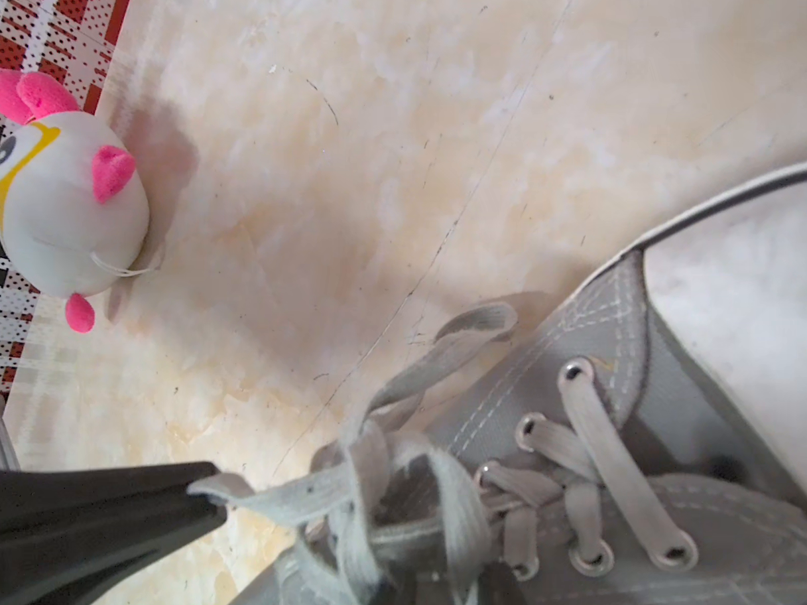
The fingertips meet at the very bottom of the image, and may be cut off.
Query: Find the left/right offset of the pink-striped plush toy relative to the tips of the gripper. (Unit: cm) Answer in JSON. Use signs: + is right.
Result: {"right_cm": -25.0}
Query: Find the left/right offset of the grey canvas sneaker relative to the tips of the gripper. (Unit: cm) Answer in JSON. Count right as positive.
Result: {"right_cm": 6.1}
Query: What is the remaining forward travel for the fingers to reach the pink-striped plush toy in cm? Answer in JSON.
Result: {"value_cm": 24.1}
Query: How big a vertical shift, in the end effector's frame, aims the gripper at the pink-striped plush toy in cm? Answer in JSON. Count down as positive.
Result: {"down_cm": -4.9}
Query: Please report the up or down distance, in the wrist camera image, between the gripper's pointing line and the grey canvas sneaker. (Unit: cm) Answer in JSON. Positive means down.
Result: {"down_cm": -3.5}
